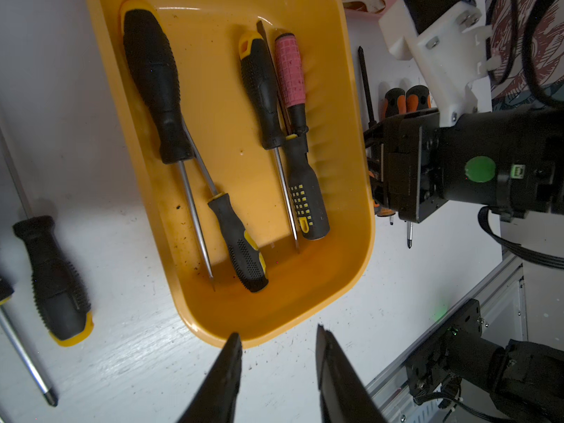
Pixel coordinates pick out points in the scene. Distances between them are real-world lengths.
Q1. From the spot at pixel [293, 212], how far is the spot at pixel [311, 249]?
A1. Around 0.039 m

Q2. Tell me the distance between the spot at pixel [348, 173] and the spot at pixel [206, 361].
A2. Around 0.194 m

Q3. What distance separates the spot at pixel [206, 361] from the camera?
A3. Around 0.205 m

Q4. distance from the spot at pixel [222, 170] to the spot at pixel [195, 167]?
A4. Around 0.022 m

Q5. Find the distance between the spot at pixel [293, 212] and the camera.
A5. Around 0.230 m

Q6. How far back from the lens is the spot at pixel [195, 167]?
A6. Around 0.189 m

